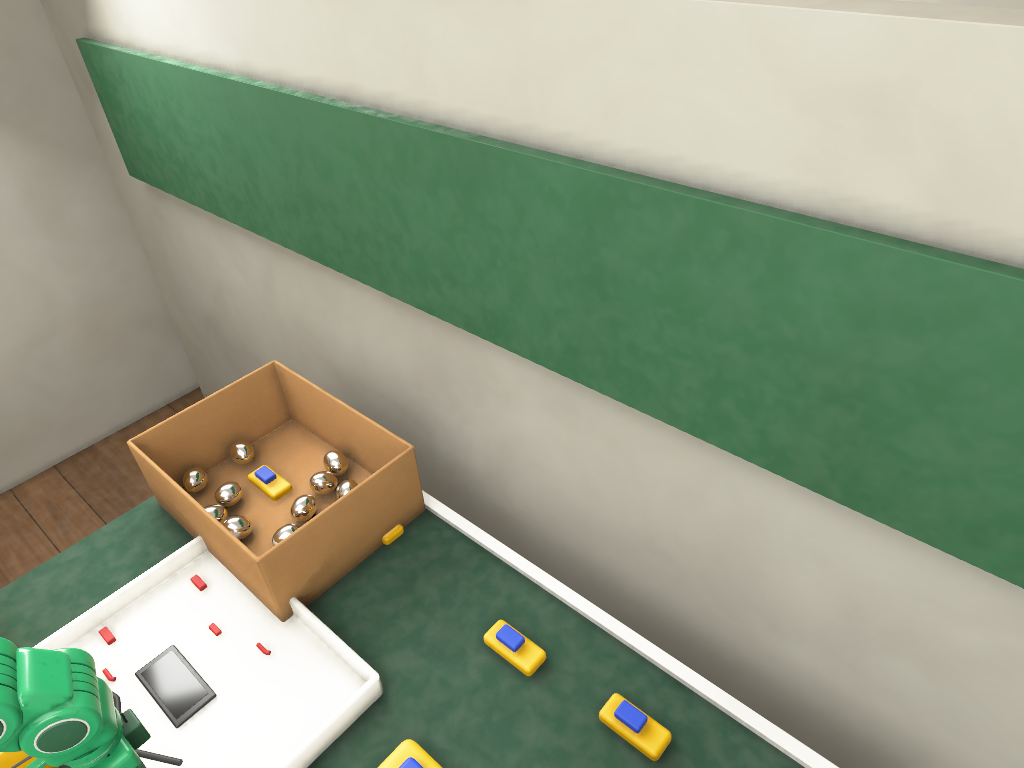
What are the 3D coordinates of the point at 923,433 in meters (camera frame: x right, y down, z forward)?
(0.577, 0.069, 0.984)

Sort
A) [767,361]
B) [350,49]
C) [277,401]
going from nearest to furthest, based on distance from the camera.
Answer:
[767,361], [350,49], [277,401]

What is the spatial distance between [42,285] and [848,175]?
298.9 centimetres

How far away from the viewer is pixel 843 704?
143.7cm

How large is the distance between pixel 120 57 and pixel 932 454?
233.6 cm

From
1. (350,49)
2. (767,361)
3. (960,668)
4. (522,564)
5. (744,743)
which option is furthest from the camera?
(522,564)

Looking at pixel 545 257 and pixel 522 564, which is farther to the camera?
pixel 522 564

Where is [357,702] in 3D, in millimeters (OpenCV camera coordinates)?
(-294, 607, 1337)

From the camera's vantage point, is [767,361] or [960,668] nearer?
[767,361]

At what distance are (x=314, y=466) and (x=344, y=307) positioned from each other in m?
0.461

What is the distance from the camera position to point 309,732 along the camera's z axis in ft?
4.385

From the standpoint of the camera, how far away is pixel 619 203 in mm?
1136

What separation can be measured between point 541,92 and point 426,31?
0.278m

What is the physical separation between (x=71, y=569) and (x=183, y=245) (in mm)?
1347

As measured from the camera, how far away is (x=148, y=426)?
328.9cm

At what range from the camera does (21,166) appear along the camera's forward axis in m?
2.602

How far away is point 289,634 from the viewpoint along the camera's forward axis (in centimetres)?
150.7

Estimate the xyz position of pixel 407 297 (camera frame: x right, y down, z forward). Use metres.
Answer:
(-0.253, -0.209, 1.696)

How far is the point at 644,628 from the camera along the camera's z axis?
5.909ft

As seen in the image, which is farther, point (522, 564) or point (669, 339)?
point (522, 564)

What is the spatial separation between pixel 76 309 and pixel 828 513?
9.765ft

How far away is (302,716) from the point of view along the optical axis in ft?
4.469

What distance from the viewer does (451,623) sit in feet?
4.982
